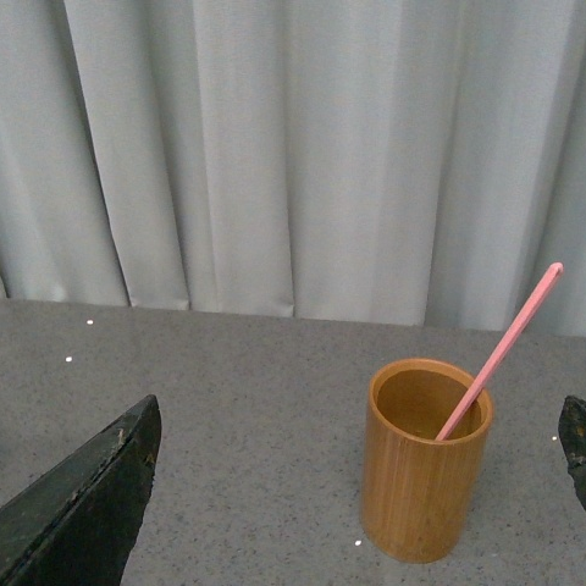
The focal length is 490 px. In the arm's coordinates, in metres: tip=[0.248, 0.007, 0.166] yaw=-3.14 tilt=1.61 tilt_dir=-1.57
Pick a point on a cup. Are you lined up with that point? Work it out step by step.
Cup: pixel (420, 479)
Where the gripper would land if lowered straight down: below the picture
Offset right in the picture ≈ 0.056 m
Offset up in the picture ≈ 0.143 m
Picture right, in the arm's axes = (cos(yaw), sin(yaw)) = (cos(-3.14), sin(-3.14)) = (-1.000, -0.002)
Picture up, in the arm's axes = (-sin(yaw), cos(yaw)) = (0.002, -1.000)
Move = offset right · picture right + offset up · picture up = 0.056 · (-1.000, -0.002) + 0.143 · (0.002, -1.000) = (-0.056, -0.143) m
New position = tip + move = (0.248, 0.007) + (-0.056, -0.143) = (0.192, -0.136) m
Distance to move = √((-0.056)² + (-0.143)²) = 0.154 m
Lined up (within 0.02 m)? 0.154 ≥ 0.02, so no
